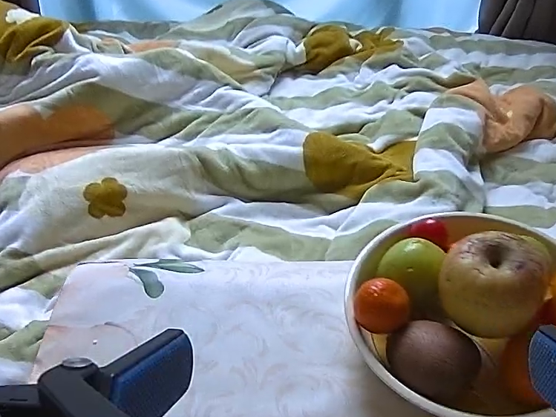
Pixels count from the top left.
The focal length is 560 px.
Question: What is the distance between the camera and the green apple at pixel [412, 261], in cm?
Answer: 37.5

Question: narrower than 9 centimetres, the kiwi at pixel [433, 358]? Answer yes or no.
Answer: Yes

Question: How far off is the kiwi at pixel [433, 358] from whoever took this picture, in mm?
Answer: 324

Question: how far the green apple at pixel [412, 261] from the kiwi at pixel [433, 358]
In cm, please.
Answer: 7.5

